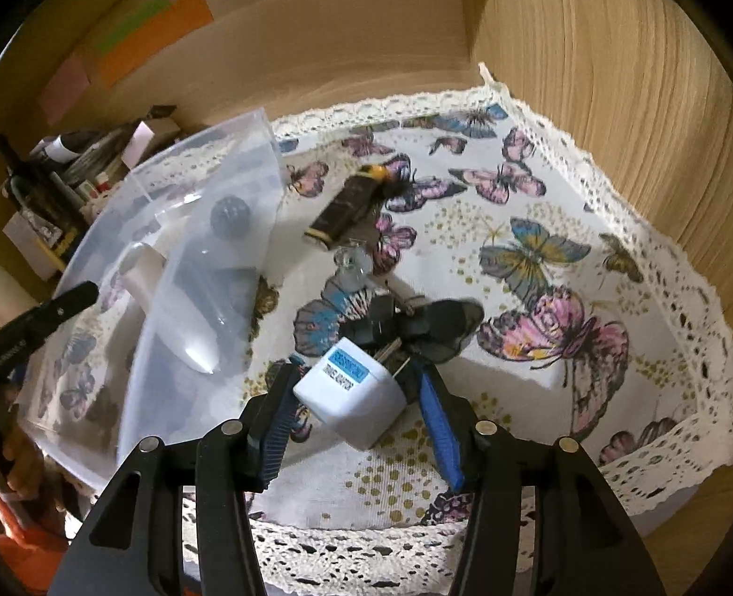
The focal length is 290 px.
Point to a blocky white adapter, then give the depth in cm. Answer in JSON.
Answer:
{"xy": [352, 395], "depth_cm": 9.4}

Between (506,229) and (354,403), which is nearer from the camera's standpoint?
(354,403)

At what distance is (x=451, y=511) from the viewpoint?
85 millimetres

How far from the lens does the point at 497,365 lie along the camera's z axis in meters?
0.122

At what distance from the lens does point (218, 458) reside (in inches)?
2.35

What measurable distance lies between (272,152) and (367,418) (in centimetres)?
21.2

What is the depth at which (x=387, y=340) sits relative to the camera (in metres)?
0.125

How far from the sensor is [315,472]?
0.108 metres

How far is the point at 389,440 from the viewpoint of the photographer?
0.112 metres

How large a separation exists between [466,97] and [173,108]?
15.76 inches

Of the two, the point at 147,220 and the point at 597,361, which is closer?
the point at 597,361

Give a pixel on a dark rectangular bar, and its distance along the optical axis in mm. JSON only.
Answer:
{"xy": [342, 206], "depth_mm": 188}

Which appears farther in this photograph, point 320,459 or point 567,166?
point 567,166

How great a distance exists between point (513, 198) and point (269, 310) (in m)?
0.182

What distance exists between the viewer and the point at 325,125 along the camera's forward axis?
0.287 m

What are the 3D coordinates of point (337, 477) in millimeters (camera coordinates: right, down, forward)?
(-12, 76, 106)

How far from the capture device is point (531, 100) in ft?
0.614

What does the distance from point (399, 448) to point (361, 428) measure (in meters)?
0.024

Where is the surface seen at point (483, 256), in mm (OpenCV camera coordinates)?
(68, -24, 159)
